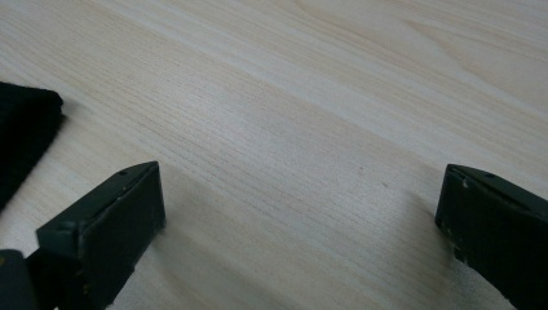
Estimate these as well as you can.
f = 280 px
In this picture, how far from the camera is the surface at 132,138 in cm? -> 11
Estimate how far the surface at 53,47 lies from the surface at 388,224 in the physical scene. Give it in cm. -> 17
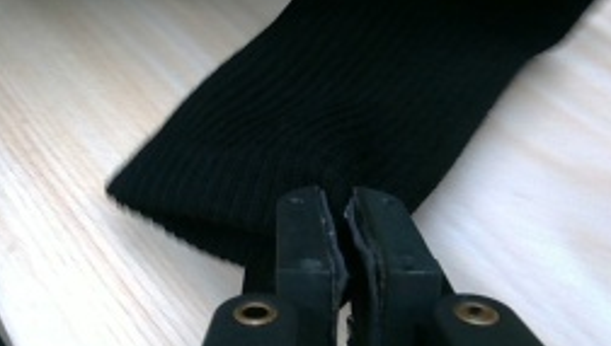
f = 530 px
In this picture, how far from the camera is the surface at 30,49 in cm? -> 17
Estimate how far the surface at 330,139 lies from the surface at 221,124 in the physical scene. Give it in cm. -> 3
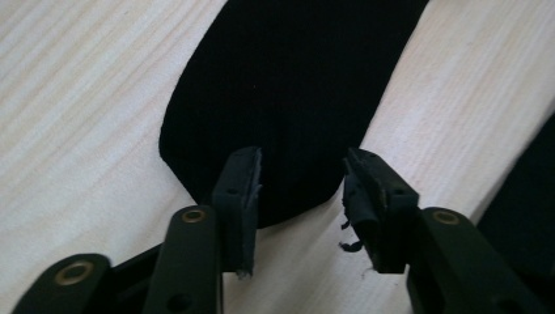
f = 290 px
In this picture, how far from the camera is the surface at 251,32 in cm? -> 12
Estimate how far the surface at 30,207 lies from the surface at 147,128 in the physical scene. Give it in cm. -> 5
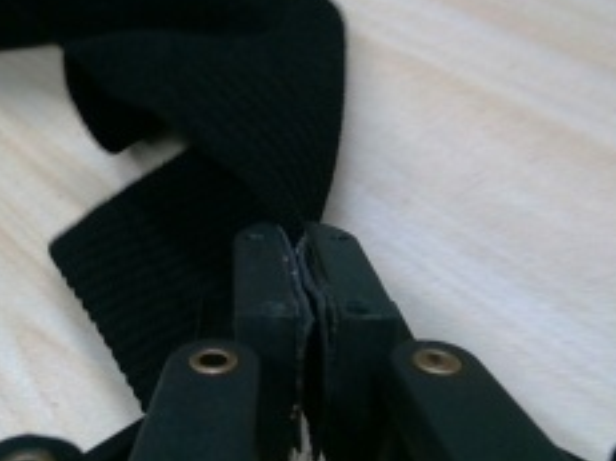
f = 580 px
In this picture, how far from the camera is the surface at 593,22 in cm? -> 17
Estimate how far the surface at 113,115 lies from the surface at 470,147 in the physical scene. Give it in cm. -> 9
